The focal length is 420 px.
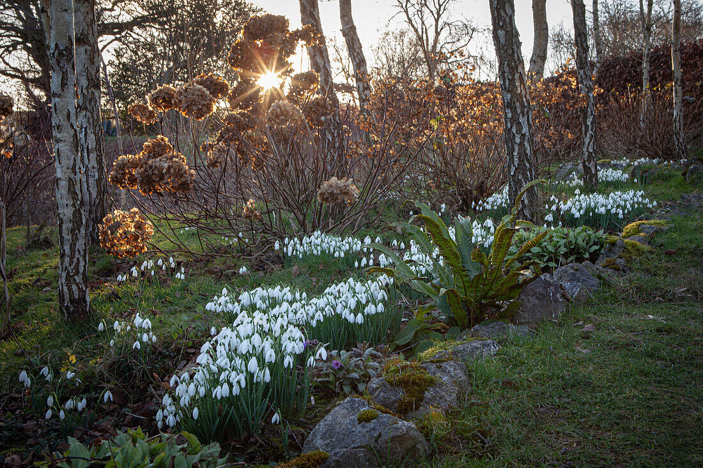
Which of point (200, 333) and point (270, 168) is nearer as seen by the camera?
point (200, 333)

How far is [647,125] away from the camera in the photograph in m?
11.3

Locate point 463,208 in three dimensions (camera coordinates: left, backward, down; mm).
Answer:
(-2087, -7930, -478)

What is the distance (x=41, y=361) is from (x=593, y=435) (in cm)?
398

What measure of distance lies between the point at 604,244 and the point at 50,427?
5184 millimetres

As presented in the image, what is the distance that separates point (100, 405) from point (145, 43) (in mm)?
14454

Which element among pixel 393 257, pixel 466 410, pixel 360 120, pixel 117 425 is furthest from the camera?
pixel 360 120

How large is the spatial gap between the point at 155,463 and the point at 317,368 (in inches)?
54.7

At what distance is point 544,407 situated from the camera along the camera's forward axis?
2281mm

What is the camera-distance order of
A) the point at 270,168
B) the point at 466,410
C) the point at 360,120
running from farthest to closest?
1. the point at 360,120
2. the point at 270,168
3. the point at 466,410

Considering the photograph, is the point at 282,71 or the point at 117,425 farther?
the point at 282,71

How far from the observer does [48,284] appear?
5.55 meters

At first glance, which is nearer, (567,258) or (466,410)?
(466,410)

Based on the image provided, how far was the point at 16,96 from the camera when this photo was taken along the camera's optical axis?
10.6 meters

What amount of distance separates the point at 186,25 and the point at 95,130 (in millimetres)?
6845

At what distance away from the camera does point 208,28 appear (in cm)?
1386

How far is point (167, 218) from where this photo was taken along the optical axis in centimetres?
530

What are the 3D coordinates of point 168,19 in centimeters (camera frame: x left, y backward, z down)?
(636, -1471, -745)

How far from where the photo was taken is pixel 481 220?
7.05 metres

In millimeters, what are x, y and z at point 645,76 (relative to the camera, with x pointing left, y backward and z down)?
(-8513, -12258, -4548)

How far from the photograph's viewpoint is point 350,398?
7.34 feet

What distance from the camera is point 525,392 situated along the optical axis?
93.5 inches

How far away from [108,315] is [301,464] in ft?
10.2
